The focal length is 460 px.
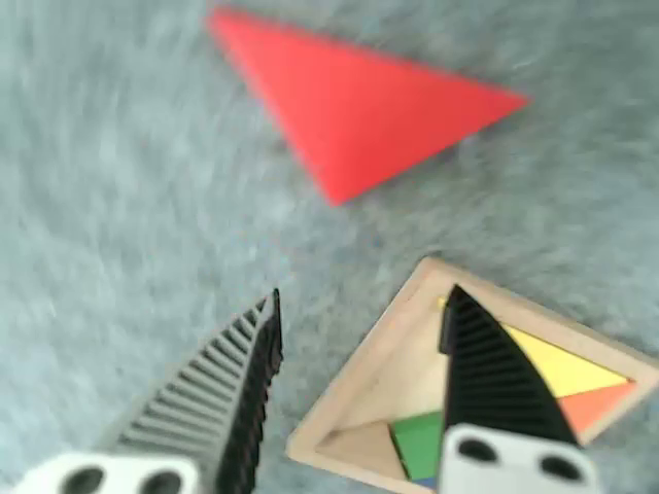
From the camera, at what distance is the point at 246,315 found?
0.114 meters

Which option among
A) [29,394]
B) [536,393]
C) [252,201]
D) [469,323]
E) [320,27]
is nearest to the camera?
[536,393]

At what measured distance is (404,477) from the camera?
0.225m

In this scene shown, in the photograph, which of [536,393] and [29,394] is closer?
[536,393]

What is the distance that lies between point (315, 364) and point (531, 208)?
0.104 m

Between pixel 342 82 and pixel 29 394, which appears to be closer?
pixel 342 82

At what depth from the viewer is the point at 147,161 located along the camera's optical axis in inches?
6.14

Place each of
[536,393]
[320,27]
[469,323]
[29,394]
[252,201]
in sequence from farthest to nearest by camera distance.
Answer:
[29,394] > [252,201] > [320,27] > [469,323] > [536,393]

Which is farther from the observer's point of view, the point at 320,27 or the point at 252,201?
the point at 252,201

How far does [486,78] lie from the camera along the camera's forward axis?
0.147m

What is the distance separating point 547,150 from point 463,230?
37mm

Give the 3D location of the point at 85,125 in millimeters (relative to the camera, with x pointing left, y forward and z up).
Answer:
(78, 151, 40)

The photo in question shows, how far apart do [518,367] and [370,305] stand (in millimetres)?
87

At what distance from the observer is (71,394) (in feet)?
0.702

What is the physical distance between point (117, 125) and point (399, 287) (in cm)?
11.2

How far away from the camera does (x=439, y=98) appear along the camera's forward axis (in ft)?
0.482

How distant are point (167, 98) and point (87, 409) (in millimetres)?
155

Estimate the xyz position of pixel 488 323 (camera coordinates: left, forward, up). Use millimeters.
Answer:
(-38, 110, -18)

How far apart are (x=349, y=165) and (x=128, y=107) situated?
7.3 centimetres

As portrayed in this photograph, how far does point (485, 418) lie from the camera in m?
0.084

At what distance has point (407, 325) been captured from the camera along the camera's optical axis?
7.08 inches

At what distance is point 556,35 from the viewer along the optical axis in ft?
0.457

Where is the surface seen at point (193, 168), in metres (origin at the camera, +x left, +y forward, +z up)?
(0.045, 0.157, 0.027)
